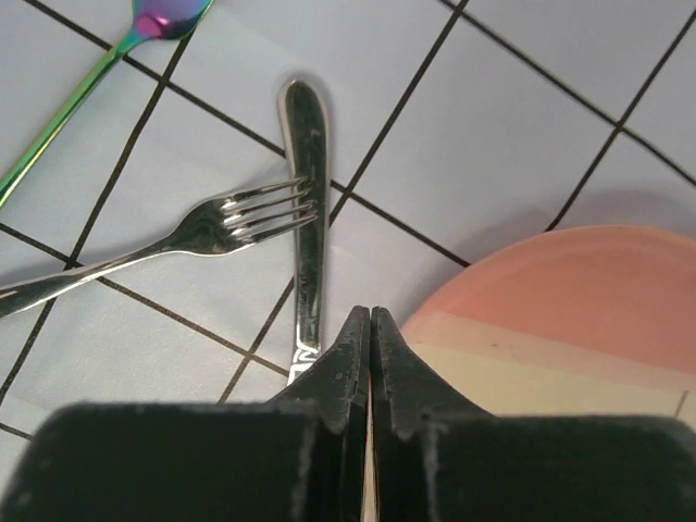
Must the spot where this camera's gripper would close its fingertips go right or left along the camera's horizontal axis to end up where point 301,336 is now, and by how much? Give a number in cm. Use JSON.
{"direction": "left", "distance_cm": 2.7}

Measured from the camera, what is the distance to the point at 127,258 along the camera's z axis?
0.642ft

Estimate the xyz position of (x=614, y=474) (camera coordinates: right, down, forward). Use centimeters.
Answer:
(1.7, 1.4, 2.9)

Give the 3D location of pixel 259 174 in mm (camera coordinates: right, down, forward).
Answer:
(-35, -35, 190)

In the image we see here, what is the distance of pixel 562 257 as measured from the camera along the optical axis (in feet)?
0.628

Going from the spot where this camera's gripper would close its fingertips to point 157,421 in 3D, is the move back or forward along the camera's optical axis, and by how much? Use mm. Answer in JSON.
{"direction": "back", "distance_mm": 116}

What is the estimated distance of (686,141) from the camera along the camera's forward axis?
19.0cm

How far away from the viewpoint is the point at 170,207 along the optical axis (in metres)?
0.193

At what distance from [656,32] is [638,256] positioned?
0.091 meters

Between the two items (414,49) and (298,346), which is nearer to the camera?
(414,49)

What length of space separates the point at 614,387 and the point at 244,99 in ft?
0.672

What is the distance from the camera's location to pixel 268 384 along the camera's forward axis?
0.691 ft

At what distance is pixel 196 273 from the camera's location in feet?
0.653

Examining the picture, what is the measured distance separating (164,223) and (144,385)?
73 millimetres

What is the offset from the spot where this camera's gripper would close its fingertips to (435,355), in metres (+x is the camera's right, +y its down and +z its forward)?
(0.031, 0.024, 0.052)

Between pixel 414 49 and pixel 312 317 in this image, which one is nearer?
pixel 414 49

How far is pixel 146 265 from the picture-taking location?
0.649 feet

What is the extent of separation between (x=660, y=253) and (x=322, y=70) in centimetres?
16.0

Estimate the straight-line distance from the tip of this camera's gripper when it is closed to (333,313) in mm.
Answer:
57

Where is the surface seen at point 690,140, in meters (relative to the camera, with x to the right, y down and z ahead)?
(0.146, -0.051, 0.190)

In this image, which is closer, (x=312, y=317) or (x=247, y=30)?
(x=247, y=30)

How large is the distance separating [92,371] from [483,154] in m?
0.190

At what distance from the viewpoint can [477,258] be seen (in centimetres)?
20.0

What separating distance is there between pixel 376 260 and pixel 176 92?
4.02 inches

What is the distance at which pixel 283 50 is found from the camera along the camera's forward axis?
180mm
